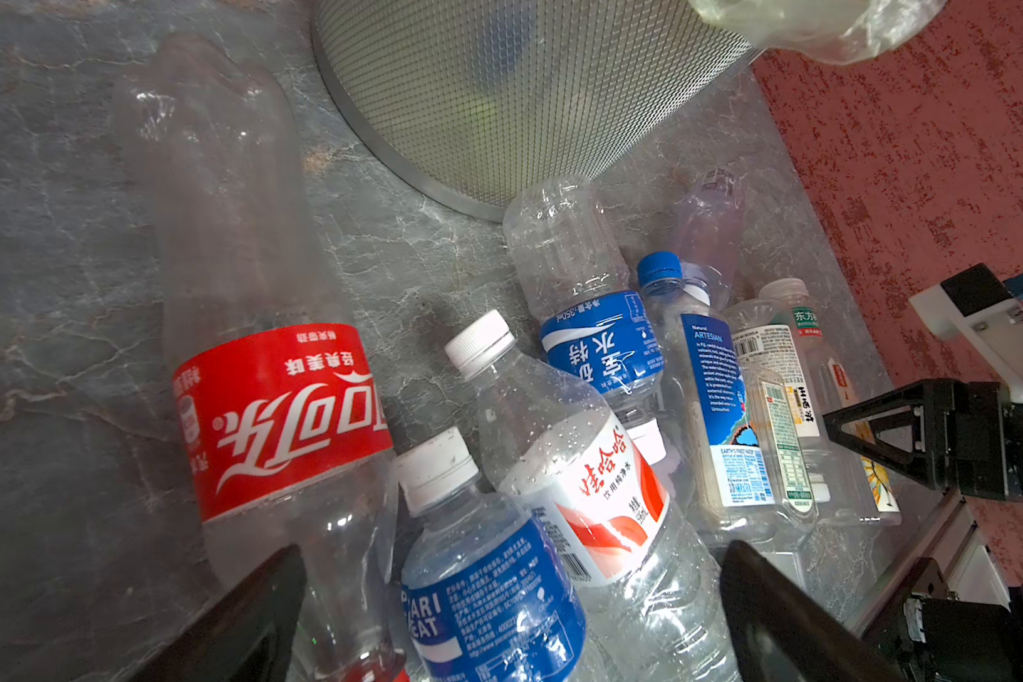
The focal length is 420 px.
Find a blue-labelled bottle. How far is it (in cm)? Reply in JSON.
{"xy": [498, 625], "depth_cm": 14.2}
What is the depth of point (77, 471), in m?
0.146
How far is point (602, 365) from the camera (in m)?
0.221
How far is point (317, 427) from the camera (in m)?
0.133
